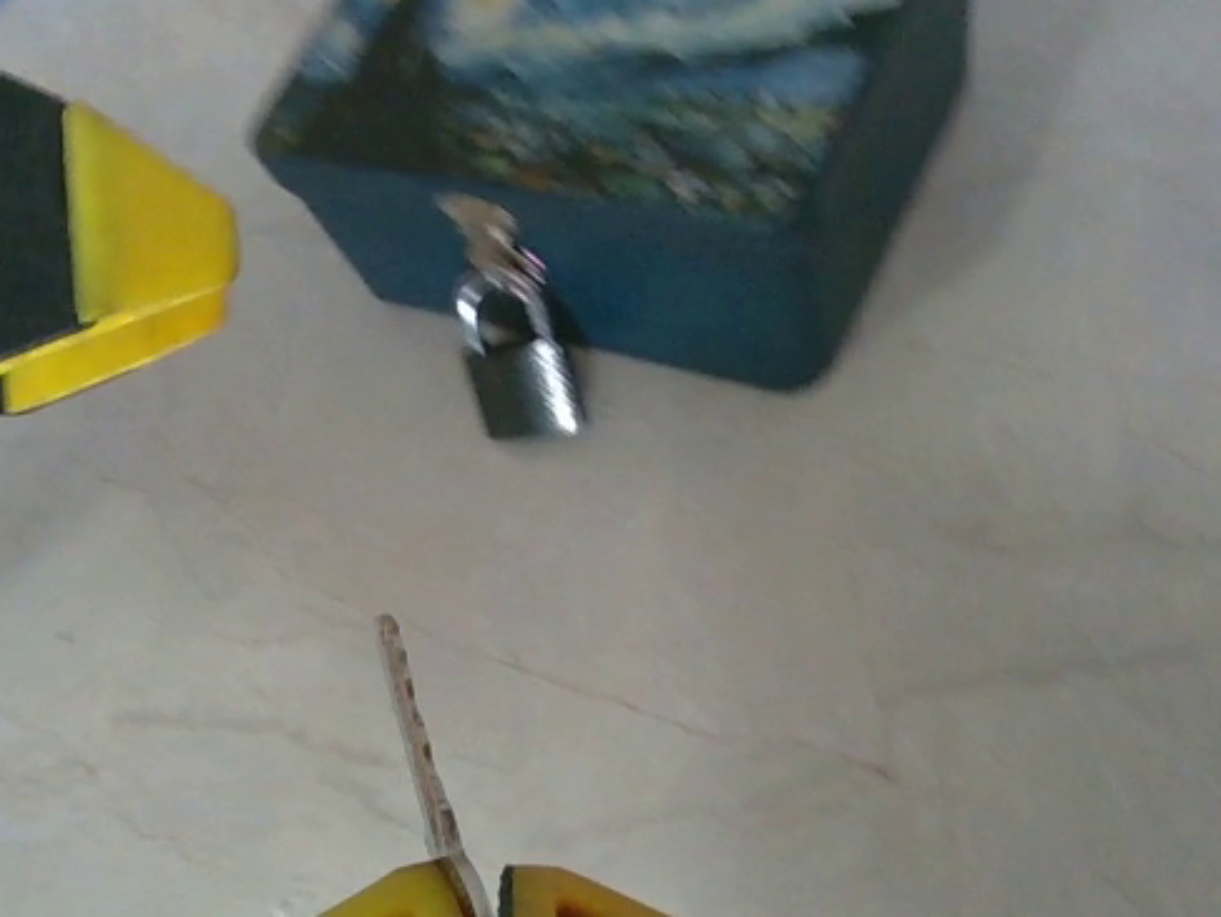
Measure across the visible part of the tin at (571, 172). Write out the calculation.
Real size ≈ 18.5 cm
Opposite edges: (270, 172), (923, 172)
Apparent size = 923 - 270 = 653 px
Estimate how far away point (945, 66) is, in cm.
26.3
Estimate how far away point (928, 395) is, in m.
0.258
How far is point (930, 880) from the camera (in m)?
0.214
